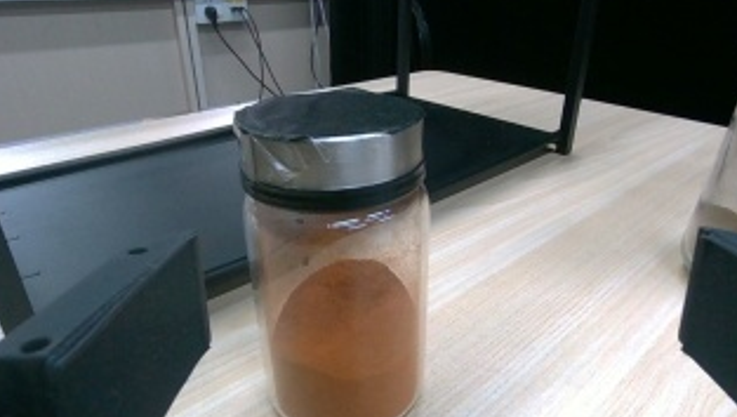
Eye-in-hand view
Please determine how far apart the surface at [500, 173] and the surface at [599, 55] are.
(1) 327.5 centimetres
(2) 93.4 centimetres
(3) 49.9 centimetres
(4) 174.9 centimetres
2

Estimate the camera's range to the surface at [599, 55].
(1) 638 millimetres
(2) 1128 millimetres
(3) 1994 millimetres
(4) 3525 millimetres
2

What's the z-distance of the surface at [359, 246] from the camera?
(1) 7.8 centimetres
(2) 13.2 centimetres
2

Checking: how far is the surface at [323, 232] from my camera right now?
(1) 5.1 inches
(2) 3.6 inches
1

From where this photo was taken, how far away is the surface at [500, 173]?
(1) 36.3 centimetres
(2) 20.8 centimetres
1

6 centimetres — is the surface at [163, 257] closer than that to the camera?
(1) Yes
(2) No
2

